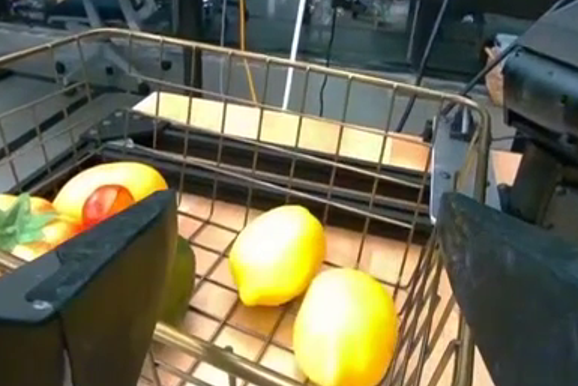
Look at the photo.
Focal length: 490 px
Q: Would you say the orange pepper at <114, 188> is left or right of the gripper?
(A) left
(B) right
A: A
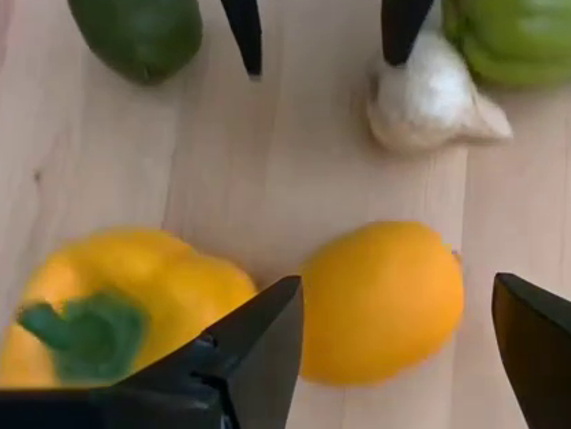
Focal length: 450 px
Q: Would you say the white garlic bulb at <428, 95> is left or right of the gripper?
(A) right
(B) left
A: A
